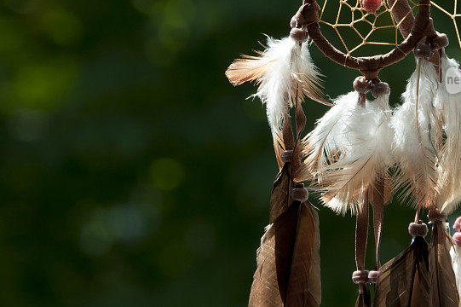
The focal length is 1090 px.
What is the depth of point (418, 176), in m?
0.415
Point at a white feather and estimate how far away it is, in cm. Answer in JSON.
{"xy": [452, 133], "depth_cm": 42.2}
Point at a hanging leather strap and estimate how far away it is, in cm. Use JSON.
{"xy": [378, 217], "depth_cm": 42.7}
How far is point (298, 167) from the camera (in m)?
0.435
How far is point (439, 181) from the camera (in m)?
0.421
